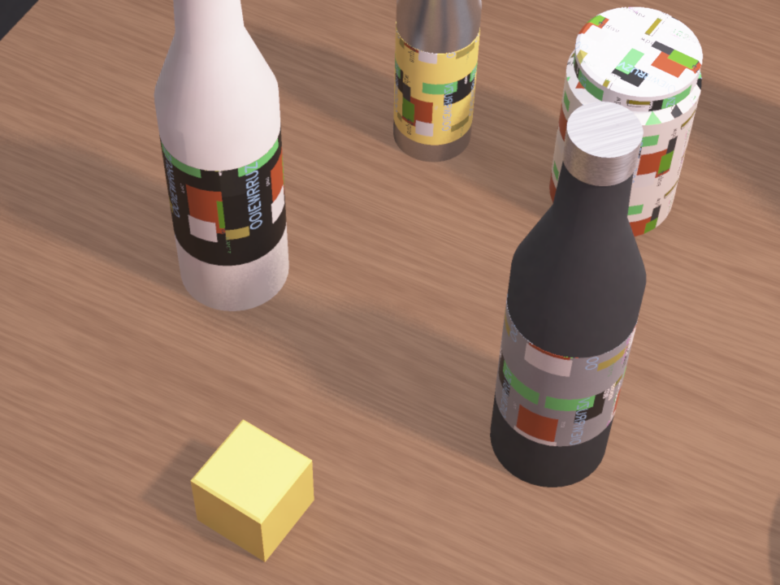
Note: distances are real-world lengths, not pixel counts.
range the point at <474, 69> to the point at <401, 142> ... 6.9 cm
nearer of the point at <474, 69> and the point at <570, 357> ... the point at <570, 357>
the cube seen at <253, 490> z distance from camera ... 73.0 cm
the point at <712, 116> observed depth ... 93.5 cm
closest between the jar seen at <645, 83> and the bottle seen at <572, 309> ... the bottle
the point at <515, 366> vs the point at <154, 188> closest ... the point at <515, 366>
